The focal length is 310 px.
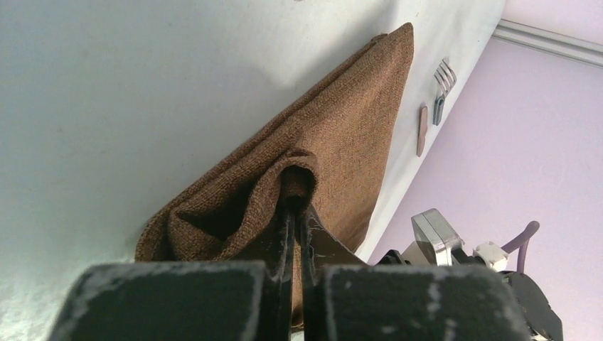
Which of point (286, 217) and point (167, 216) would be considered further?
point (286, 217)

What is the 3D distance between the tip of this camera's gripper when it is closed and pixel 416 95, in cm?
21.3

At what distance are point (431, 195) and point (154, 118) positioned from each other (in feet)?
2.42

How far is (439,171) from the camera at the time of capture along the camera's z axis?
71.3cm

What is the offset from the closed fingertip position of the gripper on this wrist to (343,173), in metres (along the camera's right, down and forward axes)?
(0.026, -0.017, 0.037)

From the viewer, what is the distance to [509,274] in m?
0.27

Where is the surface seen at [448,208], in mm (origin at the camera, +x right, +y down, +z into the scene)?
(338, 85, 709)

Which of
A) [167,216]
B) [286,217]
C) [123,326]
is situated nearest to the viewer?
[123,326]

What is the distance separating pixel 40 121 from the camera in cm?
5.6

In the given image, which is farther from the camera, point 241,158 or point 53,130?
point 241,158

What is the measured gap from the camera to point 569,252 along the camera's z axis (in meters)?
0.61

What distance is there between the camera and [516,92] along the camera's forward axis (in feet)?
2.07

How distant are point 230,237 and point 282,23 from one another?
0.08m

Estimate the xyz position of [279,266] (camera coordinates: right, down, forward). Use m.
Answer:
(-0.006, 0.022, 0.072)

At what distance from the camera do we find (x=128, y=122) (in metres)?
0.07

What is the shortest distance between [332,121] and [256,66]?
0.05m

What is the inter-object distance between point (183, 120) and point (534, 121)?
74.5 centimetres

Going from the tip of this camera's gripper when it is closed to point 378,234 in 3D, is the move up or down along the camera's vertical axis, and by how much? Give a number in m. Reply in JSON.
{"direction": "down", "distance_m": 0.120}

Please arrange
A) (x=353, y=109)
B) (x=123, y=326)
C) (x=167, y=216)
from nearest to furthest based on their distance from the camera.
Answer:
(x=123, y=326) → (x=167, y=216) → (x=353, y=109)

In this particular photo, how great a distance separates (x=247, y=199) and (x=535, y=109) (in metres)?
0.72

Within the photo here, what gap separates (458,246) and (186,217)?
21.9 centimetres

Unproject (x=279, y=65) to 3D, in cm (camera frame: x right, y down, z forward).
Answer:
(-0.8, -3.6, 10.4)

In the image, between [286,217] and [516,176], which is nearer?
[286,217]

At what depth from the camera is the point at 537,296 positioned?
26.8 cm

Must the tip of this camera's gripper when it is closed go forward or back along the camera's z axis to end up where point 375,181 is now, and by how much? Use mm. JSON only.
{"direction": "forward", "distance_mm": 84}

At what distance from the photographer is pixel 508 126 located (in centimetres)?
64.2

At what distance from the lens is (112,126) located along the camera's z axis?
0.220 feet
